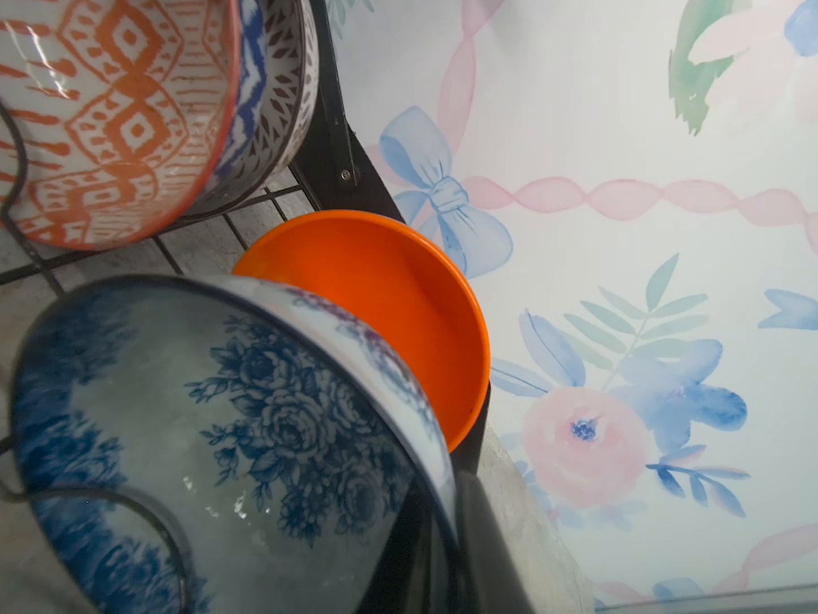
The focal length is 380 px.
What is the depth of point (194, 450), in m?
0.124
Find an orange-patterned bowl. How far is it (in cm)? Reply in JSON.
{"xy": [96, 31], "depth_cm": 13.9}
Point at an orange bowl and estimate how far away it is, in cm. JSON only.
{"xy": [356, 257], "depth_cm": 15.9}
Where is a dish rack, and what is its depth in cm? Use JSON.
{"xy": [337, 179], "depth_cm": 23.0}
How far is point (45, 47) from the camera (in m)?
0.134
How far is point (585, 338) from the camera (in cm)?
34.4
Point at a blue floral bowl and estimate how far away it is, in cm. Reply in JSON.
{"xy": [217, 396], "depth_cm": 12.0}
